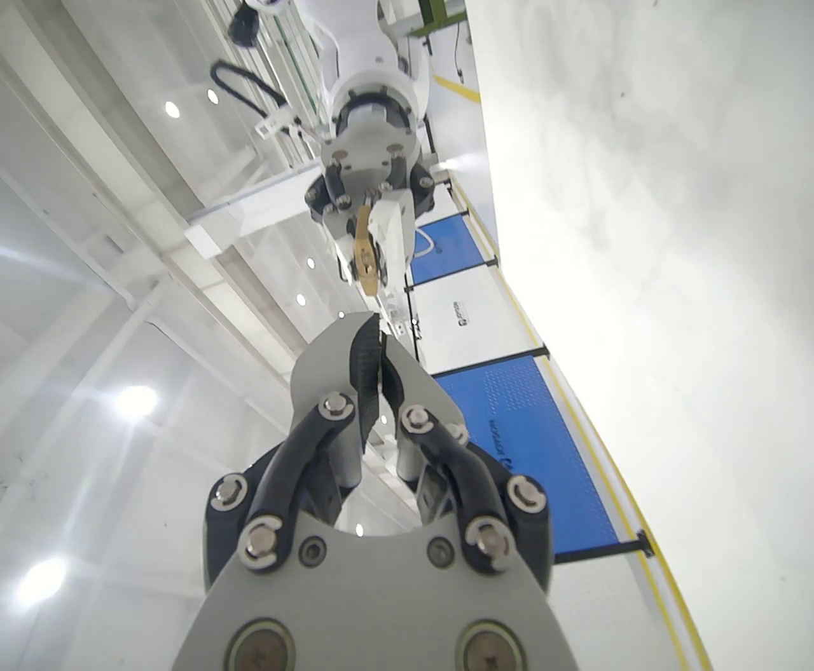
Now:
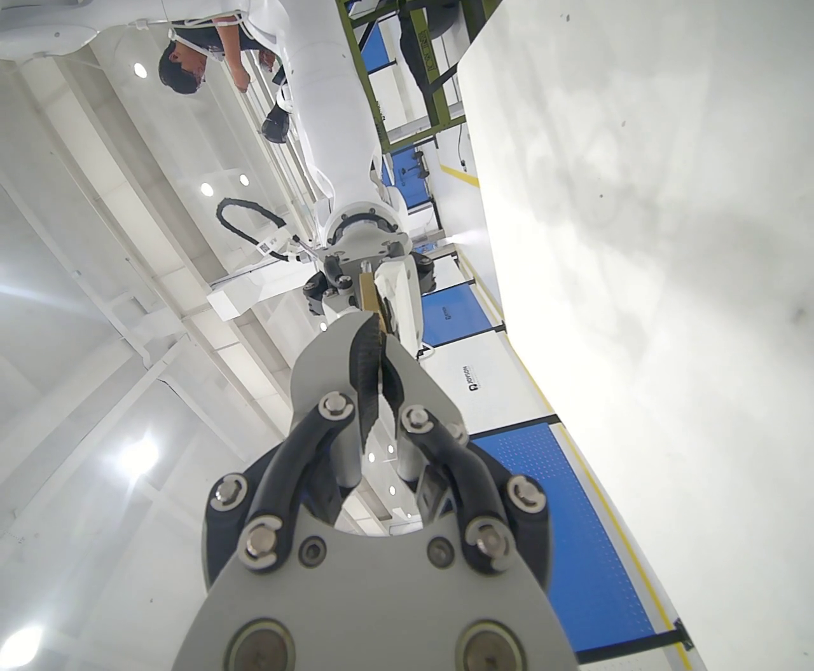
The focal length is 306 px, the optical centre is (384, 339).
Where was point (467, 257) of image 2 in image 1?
[461, 186]
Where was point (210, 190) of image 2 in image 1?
[176, 111]
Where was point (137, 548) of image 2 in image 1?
[146, 481]
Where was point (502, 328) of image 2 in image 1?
[494, 262]
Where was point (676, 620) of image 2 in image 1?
[640, 531]
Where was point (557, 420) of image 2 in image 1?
[543, 353]
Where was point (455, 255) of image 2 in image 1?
[448, 183]
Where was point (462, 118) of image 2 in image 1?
[460, 15]
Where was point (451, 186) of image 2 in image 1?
[446, 101]
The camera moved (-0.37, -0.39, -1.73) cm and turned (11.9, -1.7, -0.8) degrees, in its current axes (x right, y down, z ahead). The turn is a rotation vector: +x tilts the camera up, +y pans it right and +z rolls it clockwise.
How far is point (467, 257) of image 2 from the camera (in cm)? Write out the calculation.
Match in image 1: (461, 186)
Lens distortion: small
Without the rotation = (461, 186) rotated by (-11.9, 1.7, 0.8) degrees = (466, 259)
Disparity in y = 259 - 257 = 2 px, too small to triangulate
Depth by eye ~ 469.4 cm
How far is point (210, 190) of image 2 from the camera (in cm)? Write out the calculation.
Match in image 1: (176, 111)
Lens distortion: too large to triangulate
Depth by eye ~ 421.7 cm
